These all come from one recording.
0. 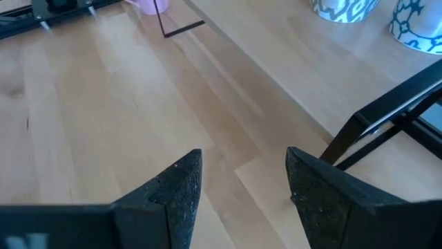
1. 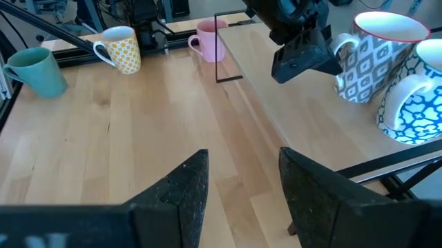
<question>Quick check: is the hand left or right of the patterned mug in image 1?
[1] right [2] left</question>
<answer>2</answer>
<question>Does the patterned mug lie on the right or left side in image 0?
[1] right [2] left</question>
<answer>1</answer>
